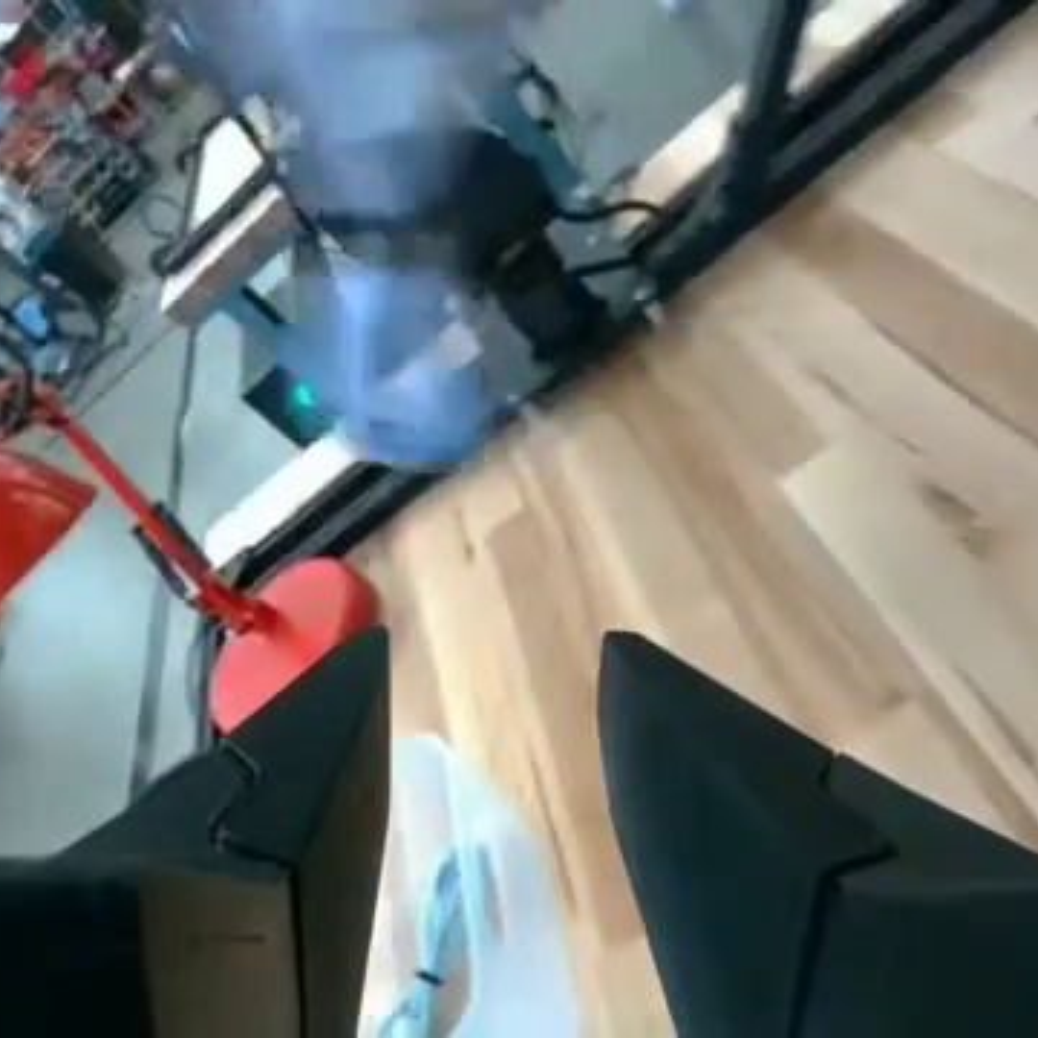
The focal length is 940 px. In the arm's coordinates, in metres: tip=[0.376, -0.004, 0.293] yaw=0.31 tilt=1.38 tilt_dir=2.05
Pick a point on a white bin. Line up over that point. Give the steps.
White bin: at (503, 996)
Where the gripper would land: right of the image
Gap right in the image ≈ -0.200 m
Gap up in the image ≈ 0.147 m
Image right, in the arm's axes = (cos(yaw), sin(yaw)) = (cos(0.31), sin(0.31)) = (0.952, 0.305)
Image up, in the arm's axes = (-sin(yaw), cos(yaw)) = (-0.305, 0.952)
Move = gap right · image right + gap up · image up = -0.200 · (0.952, 0.305) + 0.147 · (-0.305, 0.952) = (-0.235, 0.079) m
New position = tip + move = (0.376, -0.004) + (-0.235, 0.079) = (0.141, 0.075) m
Distance to move = √((-0.235)² + 0.079²) = 0.248 m
Already lined up (within 0.02 m)? 0.248 ≥ 0.02, so no
